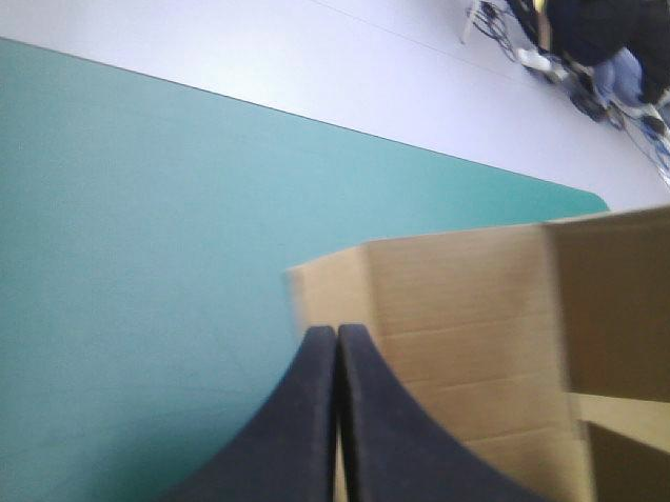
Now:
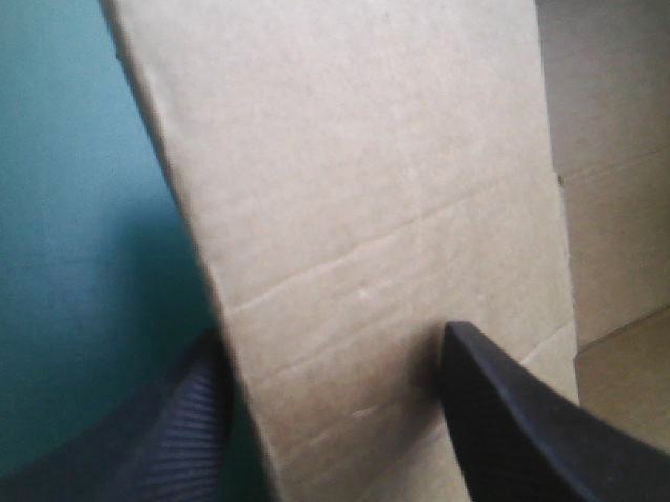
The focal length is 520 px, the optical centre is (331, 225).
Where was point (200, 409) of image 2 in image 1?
on the gripper
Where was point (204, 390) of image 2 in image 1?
on the gripper
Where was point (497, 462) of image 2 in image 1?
on the gripper
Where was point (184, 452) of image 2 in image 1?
on the gripper
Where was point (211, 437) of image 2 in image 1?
on the gripper
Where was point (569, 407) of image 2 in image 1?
on the gripper
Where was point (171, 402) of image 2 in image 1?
on the gripper
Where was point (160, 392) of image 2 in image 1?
on the gripper
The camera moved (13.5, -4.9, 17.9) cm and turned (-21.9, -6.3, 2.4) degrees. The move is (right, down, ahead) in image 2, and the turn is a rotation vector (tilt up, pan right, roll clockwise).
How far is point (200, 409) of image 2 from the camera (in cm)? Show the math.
Match in image 1: it moves with the camera, so can't triangulate
Estimated depth ≈ 9.5 cm
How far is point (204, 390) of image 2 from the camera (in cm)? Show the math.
Match in image 1: it moves with the camera, so can't triangulate
Estimated depth ≈ 9.8 cm
